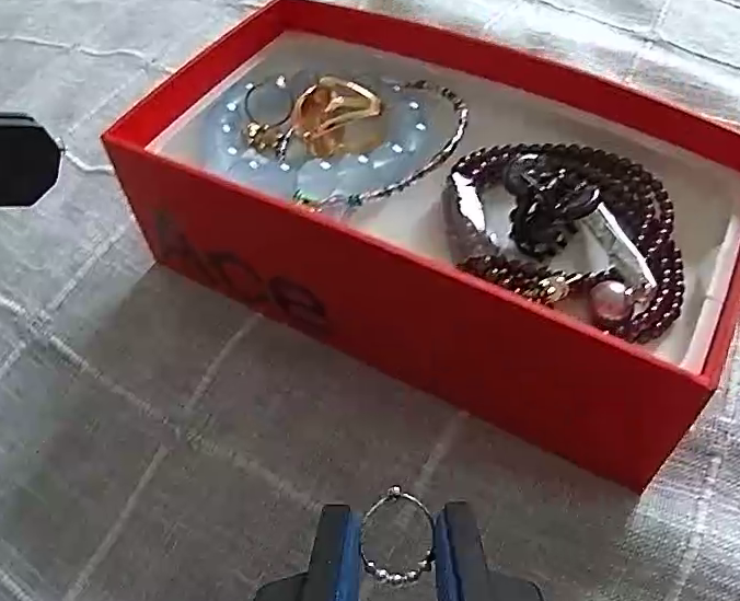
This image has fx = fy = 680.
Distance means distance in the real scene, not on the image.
Determine the distance from point (420, 170) to point (567, 107).
=> about 0.054 m
How far does point (648, 472) sit from point (525, 41)?
=> about 0.209 m
Which lies at a shorter distance from the camera: point (648, 472) or point (550, 24)?
=> point (648, 472)
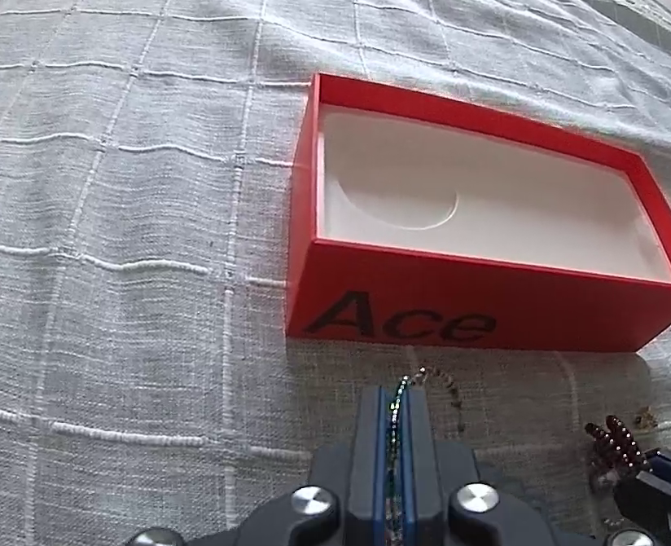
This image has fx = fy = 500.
Determine the distance from point (348, 322) to point (225, 47).
=> about 0.215 m
How far does point (379, 161) sit from point (537, 480)?
=> about 0.141 m
Which lies at a shorter distance from the camera: point (379, 161) or point (584, 166)?
=> point (379, 161)
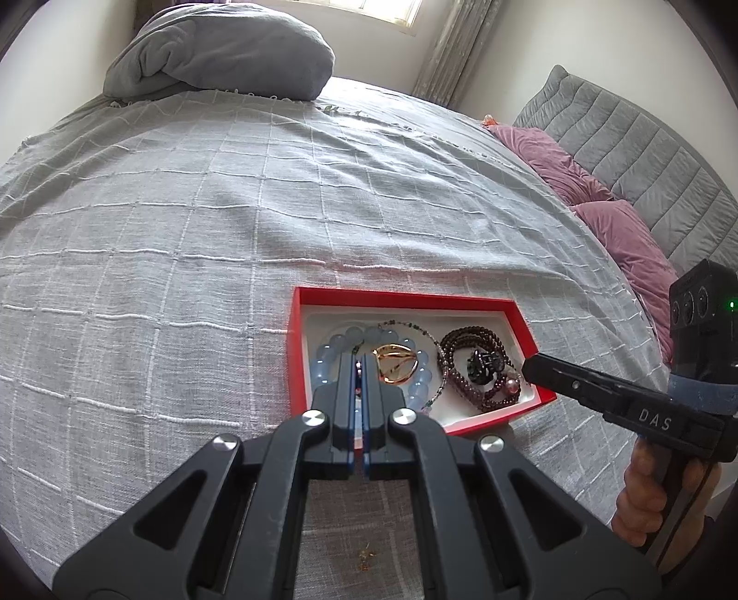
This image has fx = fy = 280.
Determine the distance from point (266, 374) to point (193, 324).
=> about 0.065 m
How far does point (134, 293) sit from point (468, 357)?
=> about 0.258 m
Which lies at a shorter distance from the camera: point (134, 293) or point (183, 442)?
=> point (183, 442)
